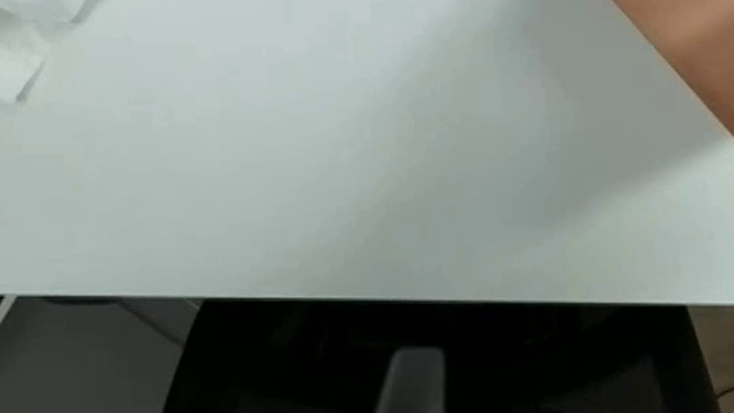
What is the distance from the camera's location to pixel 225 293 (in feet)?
2.232

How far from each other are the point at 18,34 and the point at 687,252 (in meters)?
0.378

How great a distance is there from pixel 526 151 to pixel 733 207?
119 millimetres

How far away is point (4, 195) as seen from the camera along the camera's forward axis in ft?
2.167

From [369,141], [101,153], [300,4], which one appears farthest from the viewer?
[101,153]

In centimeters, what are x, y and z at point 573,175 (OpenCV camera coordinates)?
(11.4, -1.7, 54.0)

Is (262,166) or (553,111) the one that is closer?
(553,111)

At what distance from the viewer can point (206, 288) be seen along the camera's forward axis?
0.679m

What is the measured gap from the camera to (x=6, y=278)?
71.9cm

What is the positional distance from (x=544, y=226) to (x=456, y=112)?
0.092 m

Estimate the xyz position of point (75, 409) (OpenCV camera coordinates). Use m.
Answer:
(-0.432, 0.309, 1.580)

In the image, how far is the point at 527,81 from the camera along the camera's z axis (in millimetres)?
506

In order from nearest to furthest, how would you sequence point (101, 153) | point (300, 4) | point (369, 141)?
point (300, 4) < point (369, 141) < point (101, 153)

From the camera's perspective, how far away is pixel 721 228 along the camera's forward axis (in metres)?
0.541

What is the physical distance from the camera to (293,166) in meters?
0.586

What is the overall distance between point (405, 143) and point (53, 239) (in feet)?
0.847

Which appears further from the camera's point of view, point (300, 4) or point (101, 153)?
point (101, 153)

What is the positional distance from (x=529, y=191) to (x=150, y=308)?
130.4 cm

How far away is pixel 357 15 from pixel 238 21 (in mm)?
62

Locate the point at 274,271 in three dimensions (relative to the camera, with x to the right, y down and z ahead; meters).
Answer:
(-0.057, 0.042, 0.653)

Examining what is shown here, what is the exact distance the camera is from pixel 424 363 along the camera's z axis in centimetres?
14.6

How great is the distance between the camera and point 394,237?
0.606 m

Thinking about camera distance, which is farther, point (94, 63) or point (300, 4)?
point (94, 63)
